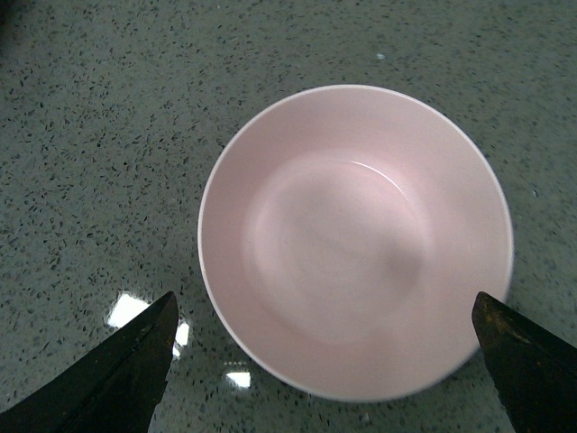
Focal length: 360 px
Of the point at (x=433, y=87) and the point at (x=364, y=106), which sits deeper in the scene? point at (x=433, y=87)
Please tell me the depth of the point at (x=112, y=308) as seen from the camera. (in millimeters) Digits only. 166
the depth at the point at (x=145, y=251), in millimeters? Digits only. 172
